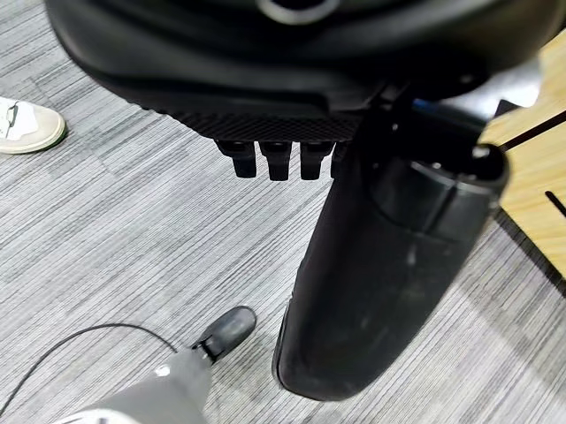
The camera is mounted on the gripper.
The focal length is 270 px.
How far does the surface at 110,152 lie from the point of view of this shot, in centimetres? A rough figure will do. around 62 cm
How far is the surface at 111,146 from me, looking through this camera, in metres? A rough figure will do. around 0.62 m
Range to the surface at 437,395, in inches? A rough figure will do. around 24 in
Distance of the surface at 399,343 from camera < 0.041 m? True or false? false
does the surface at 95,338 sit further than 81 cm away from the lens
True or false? false
